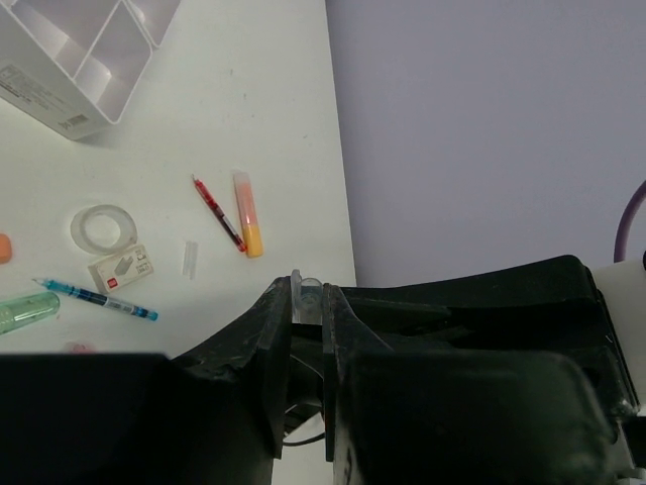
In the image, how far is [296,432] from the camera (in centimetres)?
61.3

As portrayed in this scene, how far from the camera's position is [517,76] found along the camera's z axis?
65.5cm

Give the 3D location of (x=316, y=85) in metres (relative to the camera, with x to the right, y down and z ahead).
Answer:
(-0.012, -0.301, 0.740)

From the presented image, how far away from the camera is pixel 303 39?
71.4 centimetres

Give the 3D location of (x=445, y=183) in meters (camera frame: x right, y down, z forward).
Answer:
(0.228, -0.117, 0.735)

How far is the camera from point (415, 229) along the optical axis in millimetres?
775

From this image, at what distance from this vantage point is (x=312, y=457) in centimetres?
63.7

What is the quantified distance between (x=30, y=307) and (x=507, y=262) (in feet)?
2.20

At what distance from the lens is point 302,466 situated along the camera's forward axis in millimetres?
616

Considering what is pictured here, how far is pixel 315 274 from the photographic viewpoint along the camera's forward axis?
2.257 ft

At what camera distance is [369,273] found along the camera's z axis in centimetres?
83.8

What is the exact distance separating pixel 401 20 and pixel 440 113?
0.20 meters

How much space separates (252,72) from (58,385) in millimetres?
629

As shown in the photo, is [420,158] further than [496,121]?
Yes

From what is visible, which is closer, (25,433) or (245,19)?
(25,433)

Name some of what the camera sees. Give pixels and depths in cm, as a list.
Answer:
- eraser [122,269]: 38.5 cm
- tape roll [104,228]: 38.6 cm
- red pen [219,212]: 50.8 cm

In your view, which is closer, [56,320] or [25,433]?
[25,433]

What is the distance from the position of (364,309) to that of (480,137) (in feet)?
2.08
